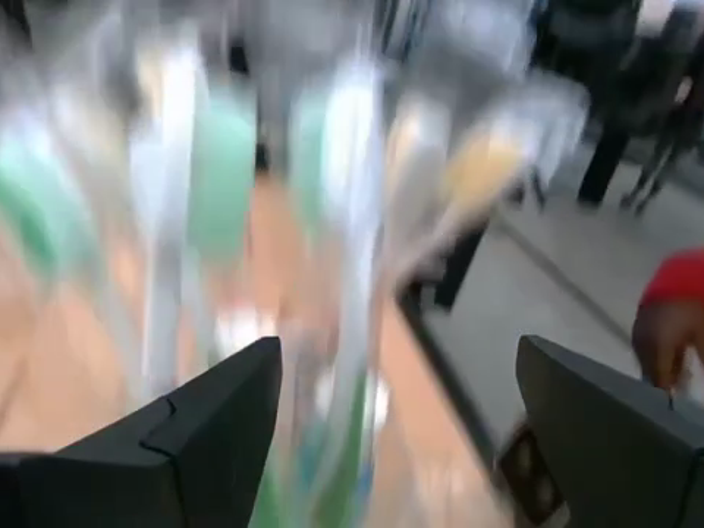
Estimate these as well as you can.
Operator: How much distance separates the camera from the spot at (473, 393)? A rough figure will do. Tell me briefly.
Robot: Somewhere near 31 cm.
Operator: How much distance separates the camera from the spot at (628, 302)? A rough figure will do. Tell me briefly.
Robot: Somewhere near 225 cm.
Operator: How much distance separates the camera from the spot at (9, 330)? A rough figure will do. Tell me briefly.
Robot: Somewhere near 26 cm.
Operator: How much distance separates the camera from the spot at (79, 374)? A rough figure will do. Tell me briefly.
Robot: Somewhere near 25 cm.
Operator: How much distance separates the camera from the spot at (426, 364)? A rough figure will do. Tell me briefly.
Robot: Somewhere near 32 cm.
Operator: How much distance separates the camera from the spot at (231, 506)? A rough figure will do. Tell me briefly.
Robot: Somewhere near 8 cm.
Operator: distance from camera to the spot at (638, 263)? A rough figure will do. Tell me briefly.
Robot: 275 cm.
